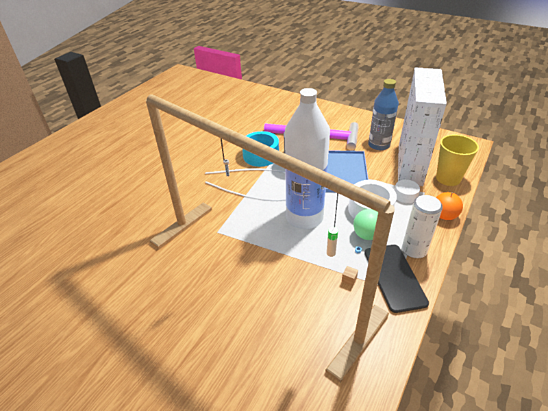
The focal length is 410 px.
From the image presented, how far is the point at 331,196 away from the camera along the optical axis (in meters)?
1.002

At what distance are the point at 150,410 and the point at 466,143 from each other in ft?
2.927

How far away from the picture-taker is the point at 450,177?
999mm

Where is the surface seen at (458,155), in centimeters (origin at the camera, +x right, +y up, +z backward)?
(42.7, 11.7, -94.5)

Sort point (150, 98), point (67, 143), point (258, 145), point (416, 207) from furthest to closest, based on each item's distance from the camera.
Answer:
point (67, 143) > point (416, 207) > point (150, 98) > point (258, 145)

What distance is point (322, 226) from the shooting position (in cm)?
92.6

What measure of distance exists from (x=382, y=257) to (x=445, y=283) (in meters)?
1.509

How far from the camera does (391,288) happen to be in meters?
0.784

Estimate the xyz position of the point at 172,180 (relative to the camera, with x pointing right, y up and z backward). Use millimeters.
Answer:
(-209, 51, -840)

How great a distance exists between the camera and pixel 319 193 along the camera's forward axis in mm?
862

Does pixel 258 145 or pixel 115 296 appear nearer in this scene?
pixel 258 145

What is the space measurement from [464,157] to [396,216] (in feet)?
0.686

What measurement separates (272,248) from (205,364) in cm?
28.4

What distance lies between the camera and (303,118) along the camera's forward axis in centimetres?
75.6

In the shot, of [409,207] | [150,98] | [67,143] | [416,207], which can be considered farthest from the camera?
[67,143]

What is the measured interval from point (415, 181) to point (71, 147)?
38.18 inches

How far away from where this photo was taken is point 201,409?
0.637 metres

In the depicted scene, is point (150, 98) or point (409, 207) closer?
point (150, 98)

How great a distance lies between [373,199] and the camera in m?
0.500

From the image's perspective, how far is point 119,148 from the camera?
118.6 centimetres

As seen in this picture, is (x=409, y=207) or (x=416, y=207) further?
(x=409, y=207)

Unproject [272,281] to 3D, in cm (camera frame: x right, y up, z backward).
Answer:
(-0.3, -15.1, -81.7)

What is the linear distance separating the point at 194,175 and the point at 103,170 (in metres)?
0.253
